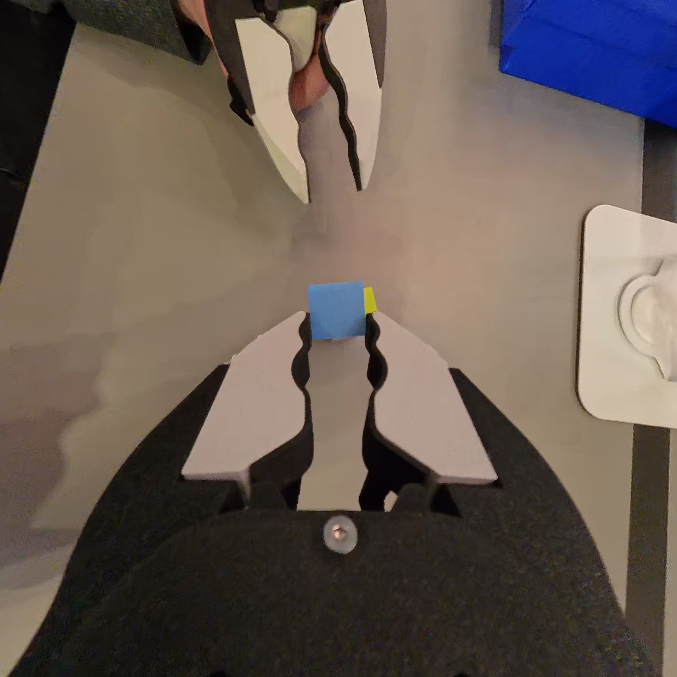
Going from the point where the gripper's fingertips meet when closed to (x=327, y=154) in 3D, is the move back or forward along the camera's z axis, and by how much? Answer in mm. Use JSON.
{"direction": "forward", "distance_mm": 120}

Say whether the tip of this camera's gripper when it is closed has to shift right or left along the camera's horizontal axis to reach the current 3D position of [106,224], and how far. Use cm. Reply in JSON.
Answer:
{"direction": "left", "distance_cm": 18.4}

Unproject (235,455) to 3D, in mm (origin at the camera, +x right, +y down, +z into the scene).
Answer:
(-24, 27, 66)

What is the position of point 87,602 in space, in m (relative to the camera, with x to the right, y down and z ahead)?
(-0.039, 0.041, 0.044)

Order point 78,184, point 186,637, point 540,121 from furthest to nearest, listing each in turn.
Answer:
point 540,121 > point 78,184 > point 186,637

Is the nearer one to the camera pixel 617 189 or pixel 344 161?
pixel 344 161

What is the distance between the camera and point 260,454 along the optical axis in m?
0.066

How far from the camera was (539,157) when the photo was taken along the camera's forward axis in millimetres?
303

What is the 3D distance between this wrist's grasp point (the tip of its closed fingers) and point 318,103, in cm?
24.3

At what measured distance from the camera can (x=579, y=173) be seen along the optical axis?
12.21 inches

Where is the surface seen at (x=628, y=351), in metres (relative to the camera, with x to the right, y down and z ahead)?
(0.301, 0.014, 0.295)

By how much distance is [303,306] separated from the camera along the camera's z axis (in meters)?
0.247

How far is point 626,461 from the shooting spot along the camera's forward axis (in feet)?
0.944

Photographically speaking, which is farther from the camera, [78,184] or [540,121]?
[540,121]

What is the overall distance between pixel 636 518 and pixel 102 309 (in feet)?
1.720

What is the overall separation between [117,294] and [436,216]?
28.6cm

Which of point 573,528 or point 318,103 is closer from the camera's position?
point 573,528

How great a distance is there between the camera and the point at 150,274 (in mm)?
228

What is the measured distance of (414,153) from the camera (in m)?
0.278

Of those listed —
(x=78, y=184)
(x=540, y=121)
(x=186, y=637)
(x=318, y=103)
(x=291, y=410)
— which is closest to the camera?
(x=186, y=637)

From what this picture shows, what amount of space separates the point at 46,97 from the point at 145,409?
29.2cm

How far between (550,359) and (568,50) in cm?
29.7

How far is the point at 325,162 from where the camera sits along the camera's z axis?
262mm

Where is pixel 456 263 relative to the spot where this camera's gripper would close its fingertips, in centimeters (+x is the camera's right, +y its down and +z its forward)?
(11.4, -6.2, 13.3)

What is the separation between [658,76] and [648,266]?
186 millimetres

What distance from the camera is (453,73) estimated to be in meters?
0.294

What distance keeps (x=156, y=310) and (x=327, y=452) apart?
7.10 inches
